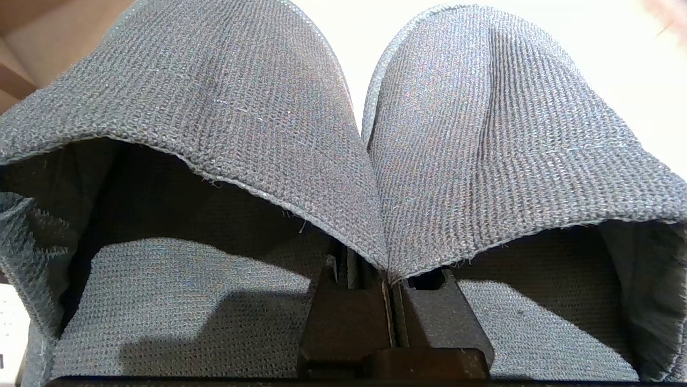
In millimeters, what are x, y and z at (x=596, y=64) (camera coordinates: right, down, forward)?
(525, -269, 721)

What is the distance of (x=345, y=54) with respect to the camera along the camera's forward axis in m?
0.677

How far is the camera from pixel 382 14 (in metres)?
0.695

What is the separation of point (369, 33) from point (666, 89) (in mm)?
637

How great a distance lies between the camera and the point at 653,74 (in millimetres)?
728

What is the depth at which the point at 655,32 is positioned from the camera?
2.440ft

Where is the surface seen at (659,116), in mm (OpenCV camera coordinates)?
(651, -159, 714)

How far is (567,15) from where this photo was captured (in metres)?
0.733

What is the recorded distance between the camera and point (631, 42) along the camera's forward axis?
0.736 meters

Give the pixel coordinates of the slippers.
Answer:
(344, 117)

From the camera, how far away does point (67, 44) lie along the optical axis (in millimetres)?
630

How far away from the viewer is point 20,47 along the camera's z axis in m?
0.619
